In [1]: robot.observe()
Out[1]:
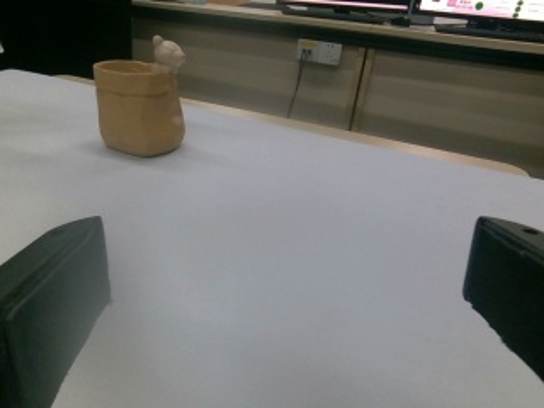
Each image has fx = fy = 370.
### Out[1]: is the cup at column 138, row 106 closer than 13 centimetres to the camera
Nope

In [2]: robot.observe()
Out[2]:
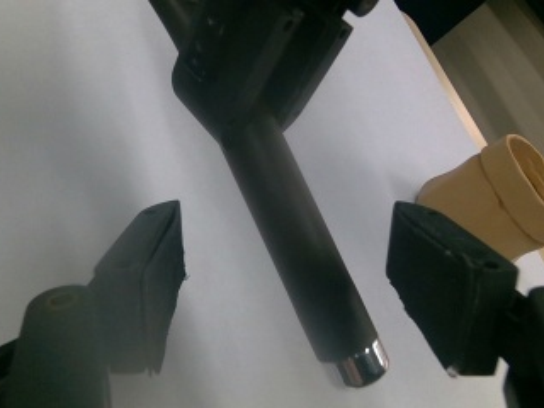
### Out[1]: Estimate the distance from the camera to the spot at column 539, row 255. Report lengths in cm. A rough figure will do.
About 7 centimetres

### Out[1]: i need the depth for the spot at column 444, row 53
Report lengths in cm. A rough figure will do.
About 132 centimetres

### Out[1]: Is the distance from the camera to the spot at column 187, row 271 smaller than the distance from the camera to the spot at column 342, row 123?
Yep

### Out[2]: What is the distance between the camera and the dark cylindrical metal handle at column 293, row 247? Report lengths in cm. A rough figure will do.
About 10 centimetres

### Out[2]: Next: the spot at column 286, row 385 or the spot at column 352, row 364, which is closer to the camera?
The spot at column 352, row 364

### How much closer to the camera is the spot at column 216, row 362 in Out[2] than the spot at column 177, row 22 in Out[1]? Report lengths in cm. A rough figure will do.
142 centimetres

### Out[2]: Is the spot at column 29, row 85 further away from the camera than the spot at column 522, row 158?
Nope

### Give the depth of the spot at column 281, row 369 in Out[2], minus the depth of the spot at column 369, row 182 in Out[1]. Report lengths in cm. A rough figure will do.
-18 centimetres

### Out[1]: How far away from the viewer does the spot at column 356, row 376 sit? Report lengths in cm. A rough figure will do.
About 17 centimetres

